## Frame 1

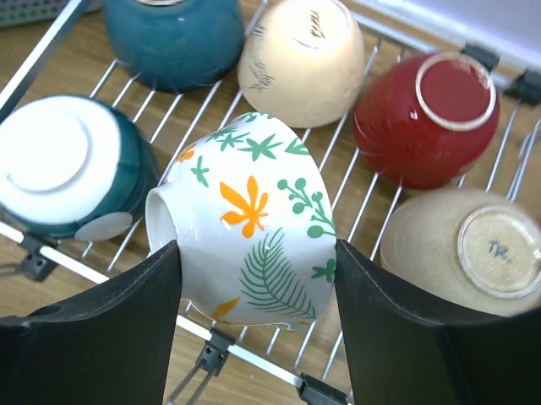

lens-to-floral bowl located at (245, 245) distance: 12.9 cm
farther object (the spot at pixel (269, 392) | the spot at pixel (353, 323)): the spot at pixel (269, 392)
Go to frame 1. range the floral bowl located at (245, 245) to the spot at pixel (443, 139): 18.7 cm
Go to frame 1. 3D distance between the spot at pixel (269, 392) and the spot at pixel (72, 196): 22.6 cm
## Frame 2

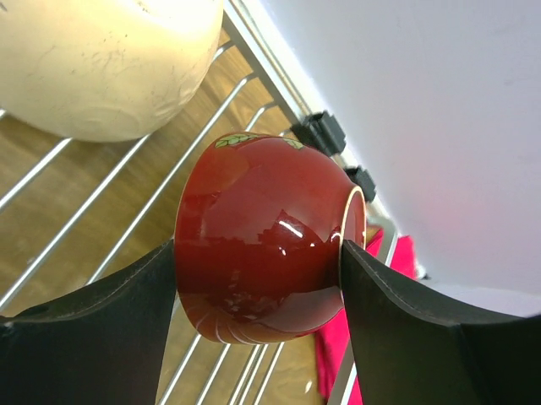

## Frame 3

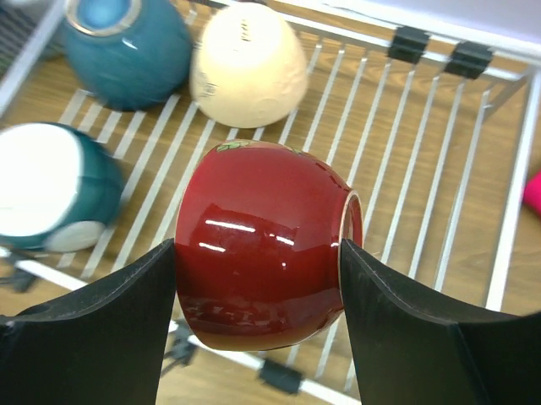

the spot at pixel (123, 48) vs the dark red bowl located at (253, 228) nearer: the dark red bowl located at (253, 228)
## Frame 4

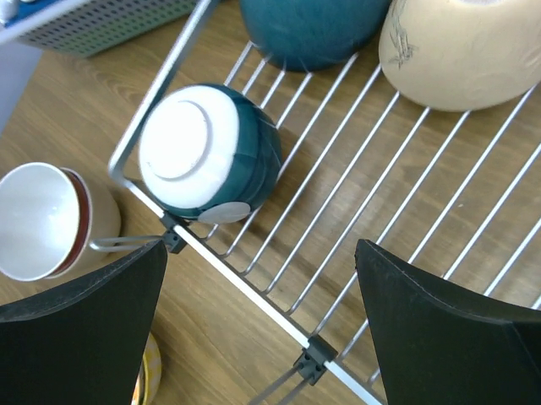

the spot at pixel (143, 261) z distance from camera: 12.5 cm
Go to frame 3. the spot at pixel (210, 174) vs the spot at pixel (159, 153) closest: the spot at pixel (210, 174)
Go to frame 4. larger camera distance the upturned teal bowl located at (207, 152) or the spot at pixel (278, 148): the spot at pixel (278, 148)
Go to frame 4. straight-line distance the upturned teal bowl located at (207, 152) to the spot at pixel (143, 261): 11.6 cm
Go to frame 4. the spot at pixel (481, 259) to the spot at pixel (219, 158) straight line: 20.5 cm
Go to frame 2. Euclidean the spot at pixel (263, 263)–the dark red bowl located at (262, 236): 1.0 cm
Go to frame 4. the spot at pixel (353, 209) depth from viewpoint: 28.5 cm
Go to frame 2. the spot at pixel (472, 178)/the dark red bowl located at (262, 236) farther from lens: the spot at pixel (472, 178)
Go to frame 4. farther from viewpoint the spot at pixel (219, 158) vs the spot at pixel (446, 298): the spot at pixel (219, 158)
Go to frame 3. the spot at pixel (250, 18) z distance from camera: 26.9 cm
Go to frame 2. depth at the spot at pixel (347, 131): 39.3 cm
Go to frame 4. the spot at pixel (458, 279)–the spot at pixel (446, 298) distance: 19.6 cm
